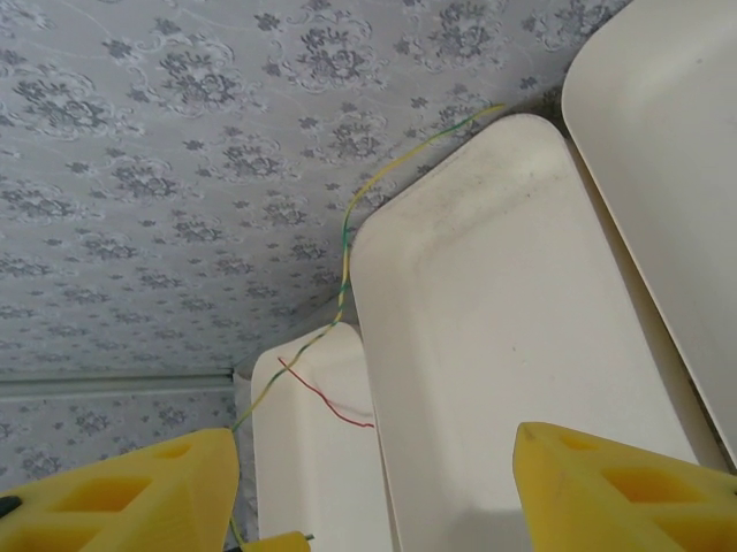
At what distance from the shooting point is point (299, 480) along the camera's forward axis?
625 mm

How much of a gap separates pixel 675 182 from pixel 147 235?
1.474 feet

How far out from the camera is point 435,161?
1.369 feet

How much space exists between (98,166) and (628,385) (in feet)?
1.421

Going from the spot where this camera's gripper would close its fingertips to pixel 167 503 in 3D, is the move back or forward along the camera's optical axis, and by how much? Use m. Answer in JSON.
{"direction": "back", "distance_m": 0.028}

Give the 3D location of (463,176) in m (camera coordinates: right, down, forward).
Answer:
(0.089, -0.095, 0.427)

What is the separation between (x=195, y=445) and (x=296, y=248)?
440mm

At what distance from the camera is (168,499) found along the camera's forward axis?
66 millimetres

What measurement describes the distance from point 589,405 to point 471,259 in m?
0.176

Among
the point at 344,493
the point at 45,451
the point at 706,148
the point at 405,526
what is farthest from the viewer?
the point at 45,451

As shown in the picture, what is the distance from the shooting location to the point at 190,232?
0.441 meters

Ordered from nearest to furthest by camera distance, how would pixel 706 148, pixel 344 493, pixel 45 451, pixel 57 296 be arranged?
pixel 706 148 → pixel 57 296 → pixel 344 493 → pixel 45 451

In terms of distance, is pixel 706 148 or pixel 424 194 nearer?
pixel 706 148

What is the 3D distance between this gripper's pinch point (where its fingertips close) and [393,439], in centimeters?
36.0

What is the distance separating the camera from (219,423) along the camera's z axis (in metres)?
0.875

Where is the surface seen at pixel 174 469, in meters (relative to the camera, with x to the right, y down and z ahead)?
(-0.032, 0.031, 0.072)

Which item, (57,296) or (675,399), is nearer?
(675,399)

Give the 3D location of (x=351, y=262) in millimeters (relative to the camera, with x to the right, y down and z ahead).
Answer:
(-20, -15, 491)

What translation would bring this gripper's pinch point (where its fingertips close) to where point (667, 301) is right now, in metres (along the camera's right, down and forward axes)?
(0.179, -0.020, 0.177)

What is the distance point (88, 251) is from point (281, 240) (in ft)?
0.612

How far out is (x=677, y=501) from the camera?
2.42 inches

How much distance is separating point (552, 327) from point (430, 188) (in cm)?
17.1

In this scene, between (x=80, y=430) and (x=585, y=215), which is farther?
(x=80, y=430)

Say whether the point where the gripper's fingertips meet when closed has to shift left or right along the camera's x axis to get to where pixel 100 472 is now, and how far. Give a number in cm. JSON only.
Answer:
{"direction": "left", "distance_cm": 4.5}

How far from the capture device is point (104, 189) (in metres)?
0.358

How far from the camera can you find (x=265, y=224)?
45.6 centimetres

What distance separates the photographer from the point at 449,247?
0.487 metres
